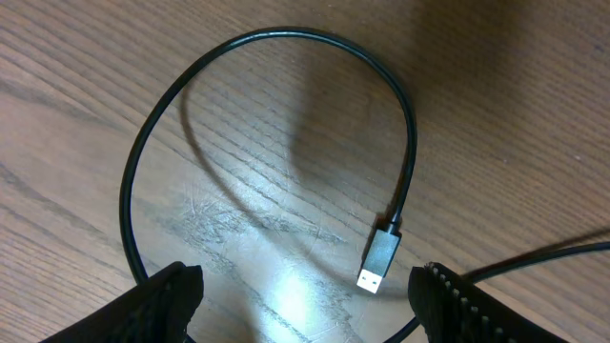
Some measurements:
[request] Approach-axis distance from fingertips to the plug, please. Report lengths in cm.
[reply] Approximately 6.7 cm
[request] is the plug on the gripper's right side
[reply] Yes
